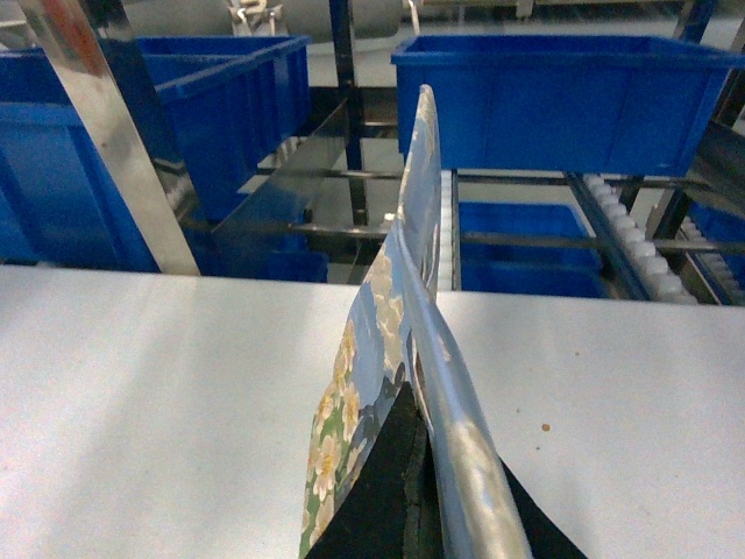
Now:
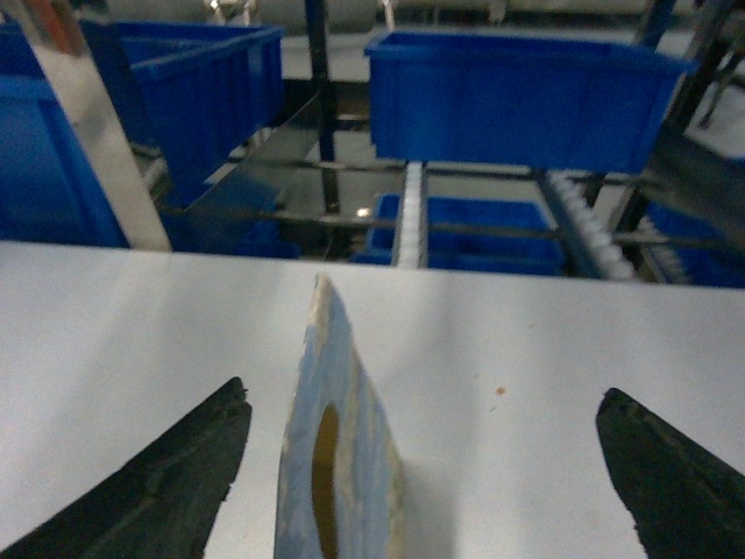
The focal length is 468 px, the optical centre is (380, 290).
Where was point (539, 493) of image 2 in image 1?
[592, 545]
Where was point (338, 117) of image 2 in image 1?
[365, 123]
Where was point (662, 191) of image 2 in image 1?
[709, 191]
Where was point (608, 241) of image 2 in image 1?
[652, 252]
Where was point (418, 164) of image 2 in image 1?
[448, 172]
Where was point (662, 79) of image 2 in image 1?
[709, 76]
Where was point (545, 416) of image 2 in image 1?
[595, 455]
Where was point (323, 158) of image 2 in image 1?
[350, 167]
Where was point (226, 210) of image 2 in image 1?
[254, 227]
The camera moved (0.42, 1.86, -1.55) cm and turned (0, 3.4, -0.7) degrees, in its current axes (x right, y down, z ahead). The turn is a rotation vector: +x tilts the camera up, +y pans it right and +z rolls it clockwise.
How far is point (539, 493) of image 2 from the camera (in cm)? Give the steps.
Same point in image 1: (592, 545)
Lens distortion: small
Without the rotation = (592, 545) rotated by (0, -3.4, 0.7) degrees = (556, 541)
Shift in y = 541 − 493 = 48 px
Pixels from centre = 541 − 290 = 251 px
Depth = (focal length × move down − pixels from centre × move ahead) ÷ shift = (468 × 1.86 − 251 × (-1.55)) ÷ 48 = (870.48 − (-389.05)) ÷ 48 = 1259.53 ÷ 48 = 26.2 cm
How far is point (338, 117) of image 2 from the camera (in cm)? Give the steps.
Same point in image 1: (365, 123)
Lens distortion: small
Without the rotation = (365, 123) rotated by (0, -3.4, 0.7) degrees = (339, 122)
Shift in y = 122 − 117 = 5 px, too small to triangulate
Estimated depth ≈ 105.5 cm
